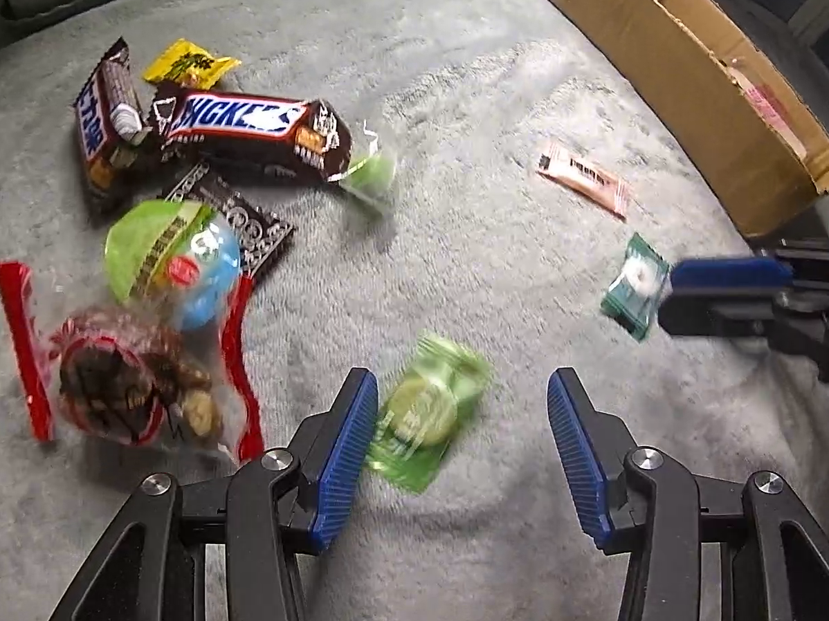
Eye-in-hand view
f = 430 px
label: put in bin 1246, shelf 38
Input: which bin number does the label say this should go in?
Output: it should go in bin 1246.
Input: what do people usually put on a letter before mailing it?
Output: a postage stamp
Input: Measure how far the green-blue snack @ (x=174, y=251) and the yellow packet @ (x=189, y=63) are from each other.
Output: 10 cm
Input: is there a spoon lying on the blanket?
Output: no, there's no spoon there.
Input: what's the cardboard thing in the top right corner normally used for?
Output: storing or shipping things
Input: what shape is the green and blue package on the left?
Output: roughly round
